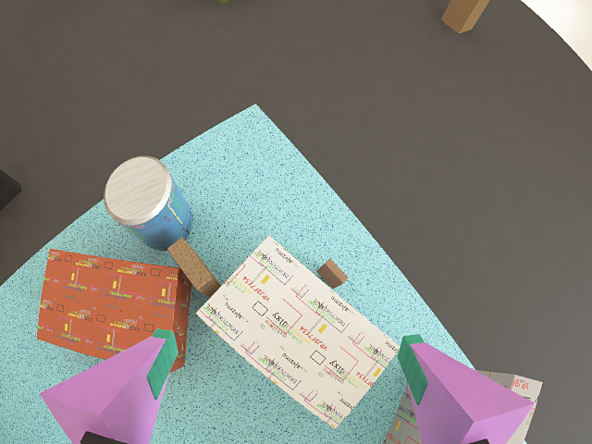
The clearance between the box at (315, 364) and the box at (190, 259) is 0.9 centimetres.
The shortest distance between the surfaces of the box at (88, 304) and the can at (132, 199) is 2.7 centimetres.
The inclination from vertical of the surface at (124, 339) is 90 degrees.
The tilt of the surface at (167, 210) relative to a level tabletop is 89 degrees.
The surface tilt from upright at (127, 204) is 90 degrees.
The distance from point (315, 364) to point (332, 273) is 9.8 centimetres.
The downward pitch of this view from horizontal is 70 degrees.
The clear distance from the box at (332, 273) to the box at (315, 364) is 1.7 centimetres.
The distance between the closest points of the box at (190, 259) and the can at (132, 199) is 2.3 centimetres.
